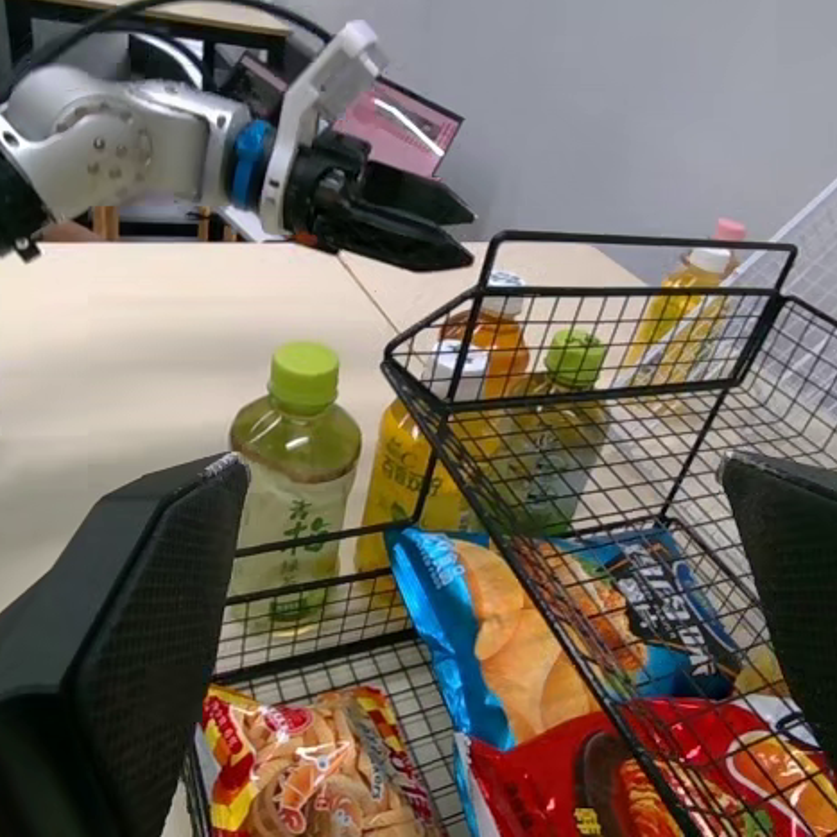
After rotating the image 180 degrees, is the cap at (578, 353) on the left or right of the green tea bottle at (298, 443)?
left
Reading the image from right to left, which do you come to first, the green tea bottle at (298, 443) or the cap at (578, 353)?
the cap
